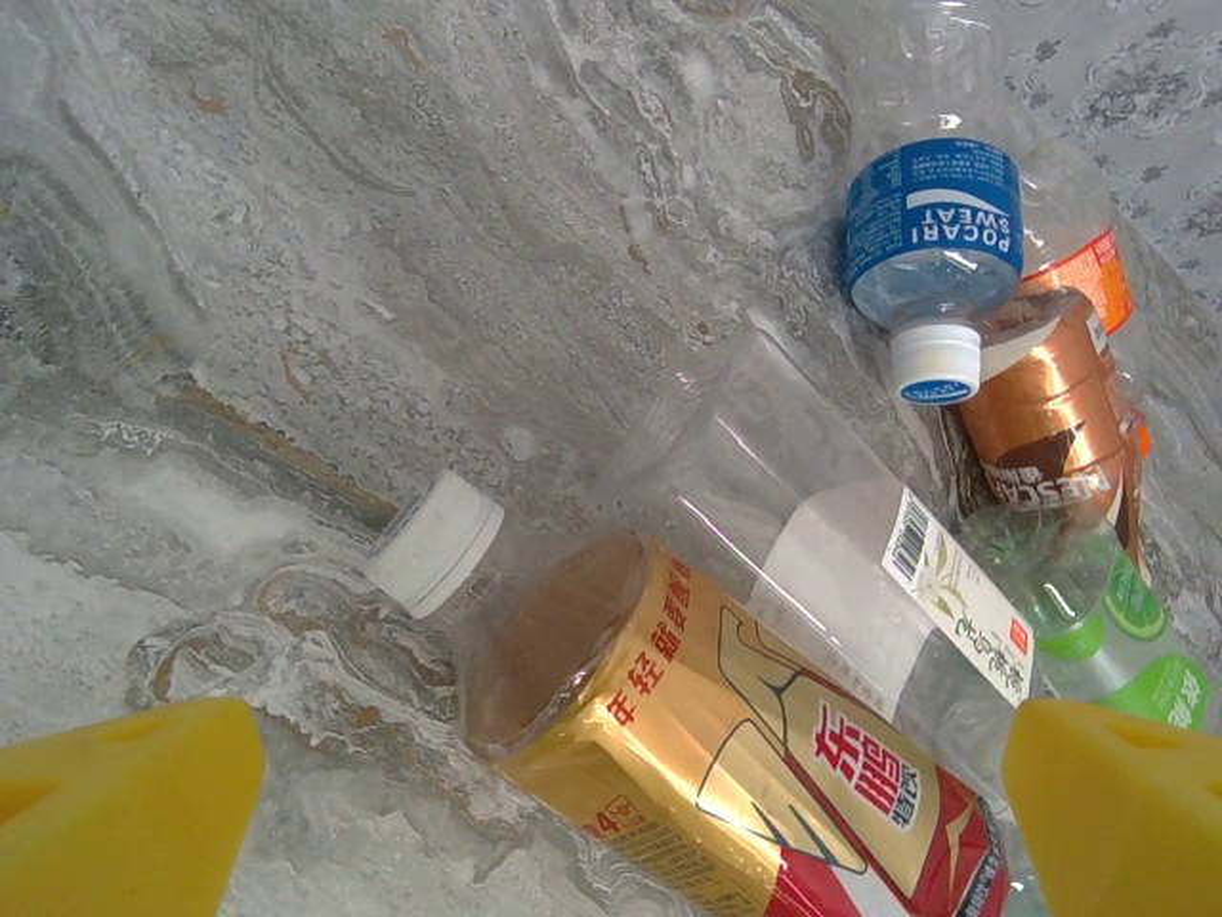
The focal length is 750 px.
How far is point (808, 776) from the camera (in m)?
0.167
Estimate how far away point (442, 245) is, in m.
0.220
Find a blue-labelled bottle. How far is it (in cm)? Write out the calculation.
Position in the image: (936, 211)
Edges: (848, 202), (1018, 202)
Size in pixels = 1018 - 848 = 170 px
True size ~ 6.0 cm
Distance from the camera = focal length * true size / size in pixels = 750 * 6.0 / 170 = 26.5 cm
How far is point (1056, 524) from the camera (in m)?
0.286
